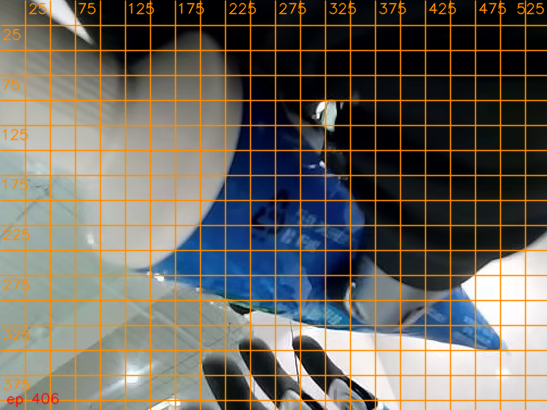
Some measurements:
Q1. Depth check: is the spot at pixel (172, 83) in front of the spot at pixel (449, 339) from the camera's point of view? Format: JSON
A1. {"result": true}

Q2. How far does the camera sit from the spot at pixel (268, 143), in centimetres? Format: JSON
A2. {"result_cm": 8}

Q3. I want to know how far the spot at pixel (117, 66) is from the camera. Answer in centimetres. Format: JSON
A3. {"result_cm": 7}

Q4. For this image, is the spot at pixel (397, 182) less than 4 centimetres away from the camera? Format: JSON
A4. {"result": false}

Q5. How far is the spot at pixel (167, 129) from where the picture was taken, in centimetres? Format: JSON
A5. {"result_cm": 7}

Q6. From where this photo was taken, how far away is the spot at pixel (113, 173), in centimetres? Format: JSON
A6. {"result_cm": 7}

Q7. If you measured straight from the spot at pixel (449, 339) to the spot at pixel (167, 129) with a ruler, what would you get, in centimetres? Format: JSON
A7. {"result_cm": 17}

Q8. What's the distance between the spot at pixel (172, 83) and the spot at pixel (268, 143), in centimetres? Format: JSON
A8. {"result_cm": 2}

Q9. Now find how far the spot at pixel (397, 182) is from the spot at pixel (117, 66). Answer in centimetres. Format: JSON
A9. {"result_cm": 6}

